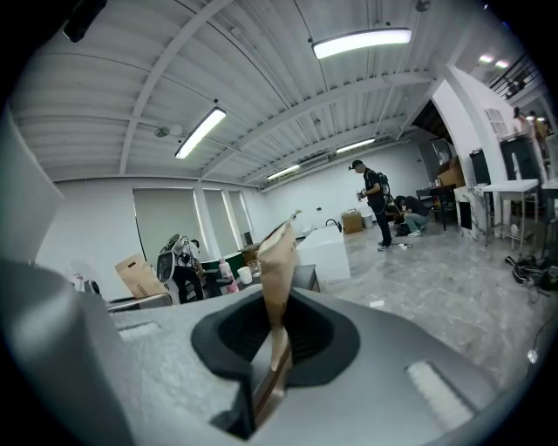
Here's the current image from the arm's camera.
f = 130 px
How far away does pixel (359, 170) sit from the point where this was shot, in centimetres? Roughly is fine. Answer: Around 202 cm
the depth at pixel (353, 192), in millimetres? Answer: Around 4322 mm
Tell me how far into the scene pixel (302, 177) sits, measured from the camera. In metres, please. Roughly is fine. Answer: Around 4.91 m
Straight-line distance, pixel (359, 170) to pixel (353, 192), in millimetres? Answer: Around 2635 mm
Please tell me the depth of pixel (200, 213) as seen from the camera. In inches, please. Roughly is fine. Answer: Around 130 in
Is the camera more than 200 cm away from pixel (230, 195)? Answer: Yes
